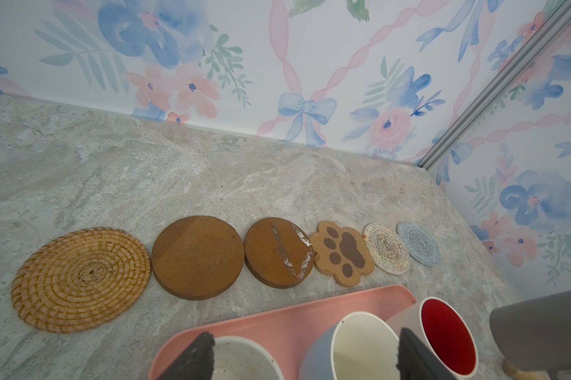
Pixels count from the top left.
The side offset from the fingertips to the grey mug at pixel (556, 328) works out to 298 mm to the right.
Along where the gripper points, the separation between its tips and the grey mug at pixel (556, 328) is 120 mm.
